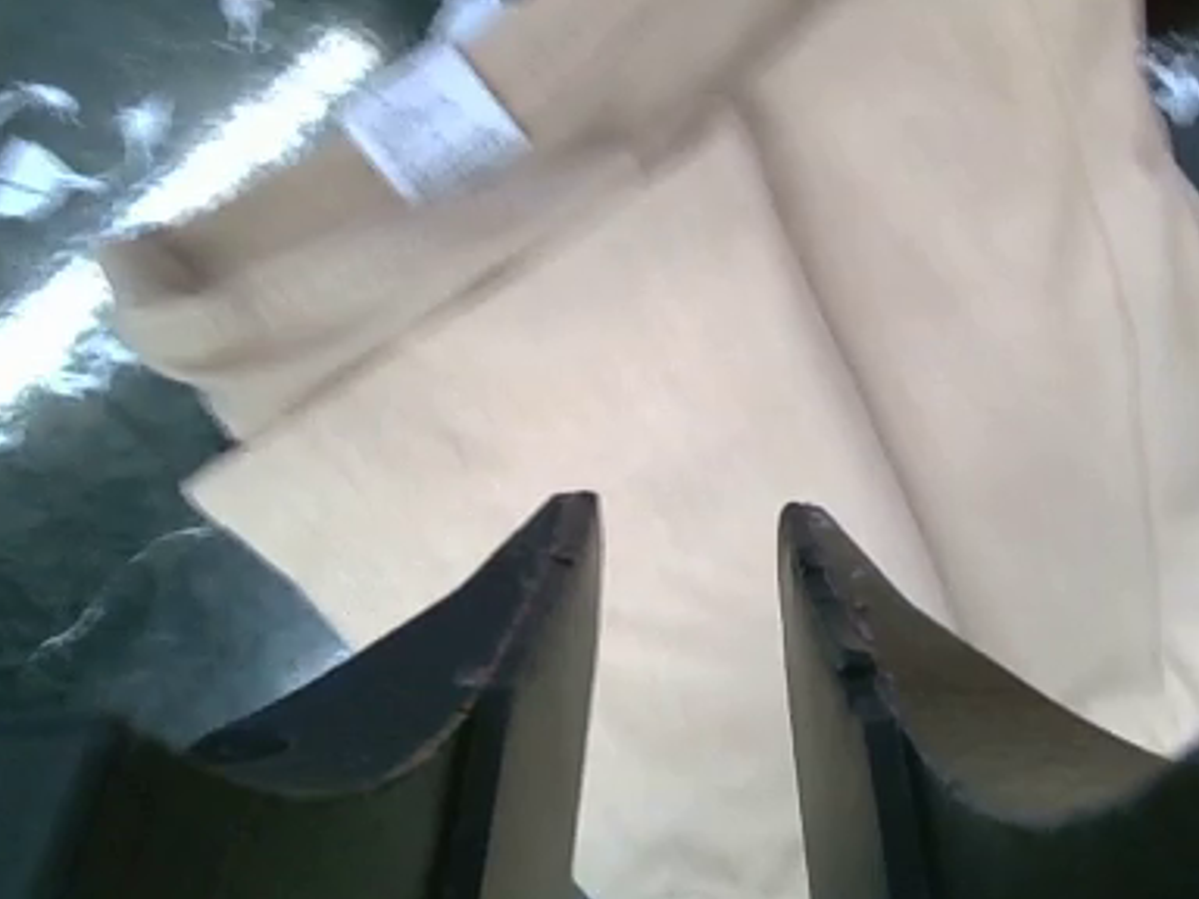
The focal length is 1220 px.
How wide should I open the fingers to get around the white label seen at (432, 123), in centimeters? 3.0 cm
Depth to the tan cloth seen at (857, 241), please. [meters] 0.301 m
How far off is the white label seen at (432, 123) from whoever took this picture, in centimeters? 27.4 cm
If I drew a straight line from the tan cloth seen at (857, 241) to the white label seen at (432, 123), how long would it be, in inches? 4.1 in
